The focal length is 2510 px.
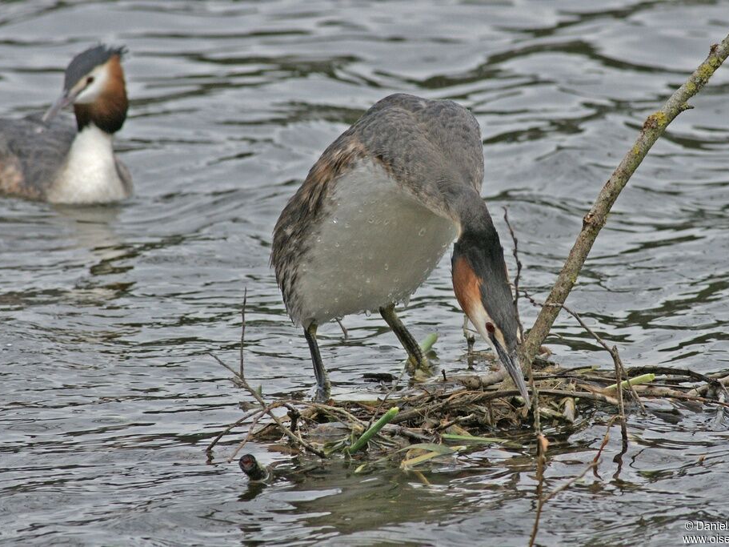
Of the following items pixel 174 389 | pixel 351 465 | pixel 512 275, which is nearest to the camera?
pixel 351 465

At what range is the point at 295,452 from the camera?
39.5 ft

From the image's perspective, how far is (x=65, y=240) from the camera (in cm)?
2192

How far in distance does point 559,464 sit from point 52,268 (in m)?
9.24

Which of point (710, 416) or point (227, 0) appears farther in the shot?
point (227, 0)

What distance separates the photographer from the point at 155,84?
30.4 metres

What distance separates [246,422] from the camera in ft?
42.7

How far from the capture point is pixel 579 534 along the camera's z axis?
32.9ft

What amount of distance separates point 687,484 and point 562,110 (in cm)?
1638

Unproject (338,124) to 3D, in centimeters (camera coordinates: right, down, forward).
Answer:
(-29, -161, 2712)

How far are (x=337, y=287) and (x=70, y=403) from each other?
5.39 feet

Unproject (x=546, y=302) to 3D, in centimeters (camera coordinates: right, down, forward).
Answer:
(88, 14, 1213)

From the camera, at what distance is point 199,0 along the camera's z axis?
117 feet

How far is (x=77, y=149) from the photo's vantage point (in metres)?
25.0

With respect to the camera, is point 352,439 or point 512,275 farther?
point 512,275

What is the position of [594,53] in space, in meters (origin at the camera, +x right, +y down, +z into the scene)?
(2.77, -2.65, 30.22)

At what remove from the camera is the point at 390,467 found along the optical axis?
1159cm

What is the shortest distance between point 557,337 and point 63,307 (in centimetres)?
390

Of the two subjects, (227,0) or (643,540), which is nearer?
(643,540)

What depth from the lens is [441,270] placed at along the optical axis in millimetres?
19672

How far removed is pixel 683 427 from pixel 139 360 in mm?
4494

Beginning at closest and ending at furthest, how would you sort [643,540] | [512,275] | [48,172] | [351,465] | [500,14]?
[643,540]
[351,465]
[512,275]
[48,172]
[500,14]

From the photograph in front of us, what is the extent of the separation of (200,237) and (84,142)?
385 cm
